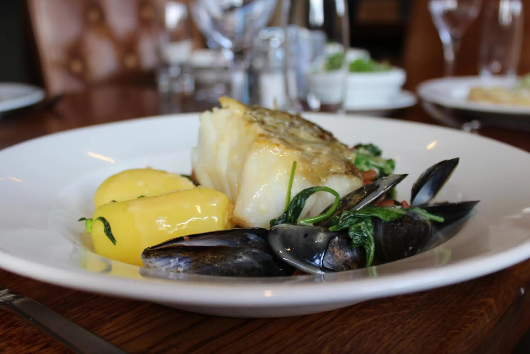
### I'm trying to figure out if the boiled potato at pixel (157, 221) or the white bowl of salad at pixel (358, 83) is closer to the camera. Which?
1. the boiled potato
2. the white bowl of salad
1. the boiled potato

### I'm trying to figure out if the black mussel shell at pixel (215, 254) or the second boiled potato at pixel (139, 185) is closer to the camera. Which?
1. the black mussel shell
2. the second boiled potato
1. the black mussel shell

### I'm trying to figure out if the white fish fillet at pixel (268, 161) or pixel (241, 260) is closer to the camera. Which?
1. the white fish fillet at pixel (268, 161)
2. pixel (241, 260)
2. pixel (241, 260)

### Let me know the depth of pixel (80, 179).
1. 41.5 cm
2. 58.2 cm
1. 41.5 cm

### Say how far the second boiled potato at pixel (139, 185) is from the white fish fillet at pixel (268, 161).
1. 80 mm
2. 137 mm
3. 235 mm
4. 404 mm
1. 80 mm

